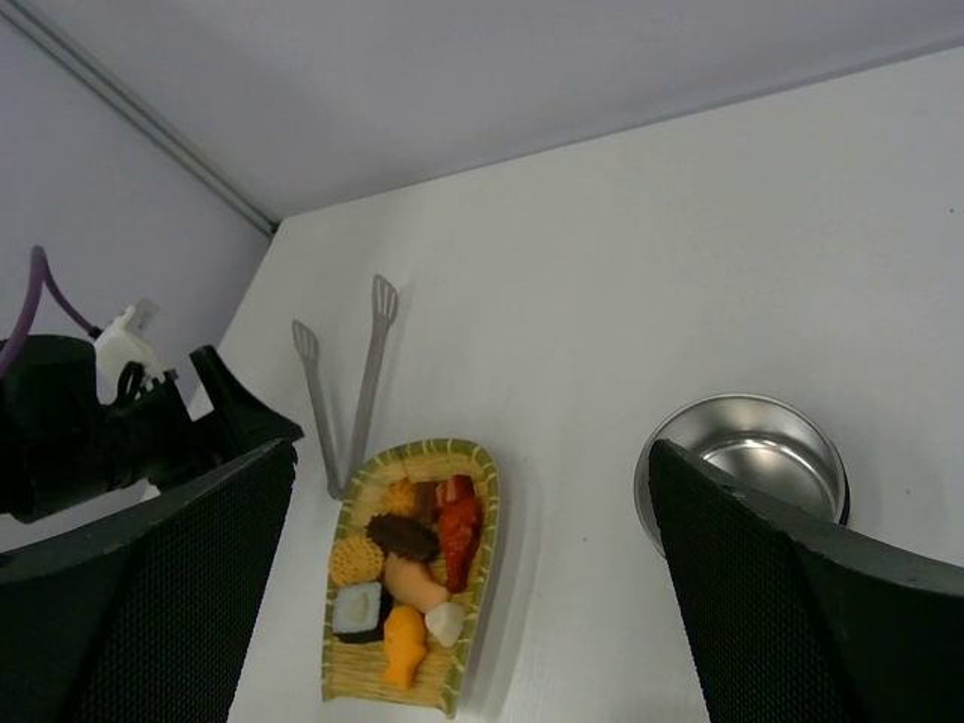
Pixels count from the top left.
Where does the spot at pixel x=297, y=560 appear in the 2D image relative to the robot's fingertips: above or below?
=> The spot at pixel x=297, y=560 appears below the robot's fingertips in the 2D image.
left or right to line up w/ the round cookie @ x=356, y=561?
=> Left, judging by the image.
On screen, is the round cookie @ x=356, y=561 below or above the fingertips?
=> The round cookie @ x=356, y=561 appears below the fingertips in the image.
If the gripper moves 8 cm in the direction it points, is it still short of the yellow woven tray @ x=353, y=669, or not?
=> No
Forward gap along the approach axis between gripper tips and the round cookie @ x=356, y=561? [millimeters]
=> Estimated 117 mm.
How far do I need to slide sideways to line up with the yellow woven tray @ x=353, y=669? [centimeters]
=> Probably 9.7 cm to the left.
